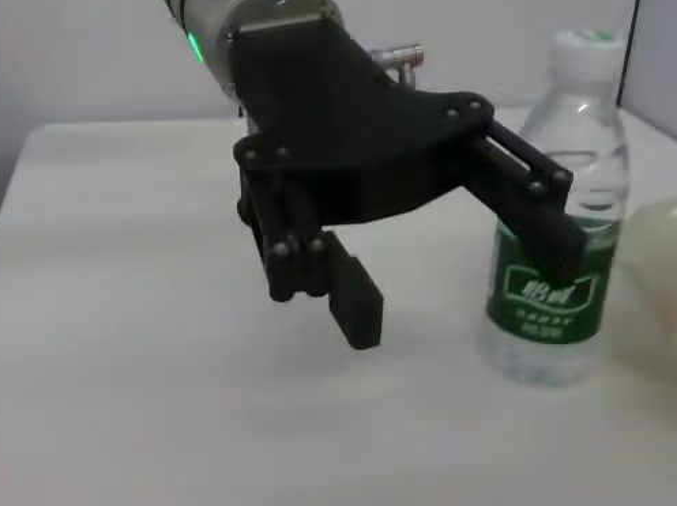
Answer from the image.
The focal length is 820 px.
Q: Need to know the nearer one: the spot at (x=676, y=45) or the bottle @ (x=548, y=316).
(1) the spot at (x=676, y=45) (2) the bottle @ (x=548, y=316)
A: (2)
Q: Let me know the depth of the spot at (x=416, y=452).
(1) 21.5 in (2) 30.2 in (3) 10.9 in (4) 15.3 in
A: (4)
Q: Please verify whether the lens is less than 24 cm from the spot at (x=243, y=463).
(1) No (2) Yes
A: (1)
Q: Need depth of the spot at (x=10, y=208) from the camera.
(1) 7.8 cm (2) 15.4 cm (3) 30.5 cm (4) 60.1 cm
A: (4)
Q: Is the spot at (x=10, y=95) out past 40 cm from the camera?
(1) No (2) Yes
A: (2)
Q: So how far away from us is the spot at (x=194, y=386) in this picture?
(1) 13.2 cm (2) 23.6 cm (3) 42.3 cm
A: (3)
